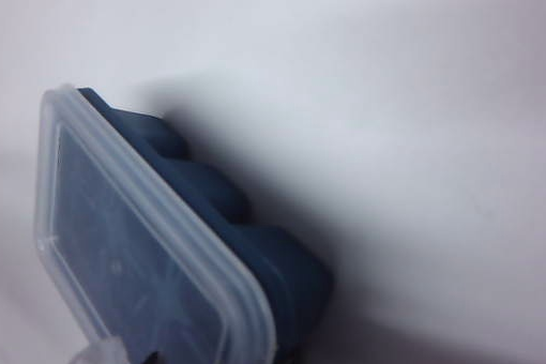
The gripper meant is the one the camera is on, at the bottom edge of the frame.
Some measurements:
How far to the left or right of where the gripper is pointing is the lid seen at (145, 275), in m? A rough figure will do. Just about 0.02 m left.
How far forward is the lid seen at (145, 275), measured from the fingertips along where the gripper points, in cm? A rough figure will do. About 3 cm along the axis.
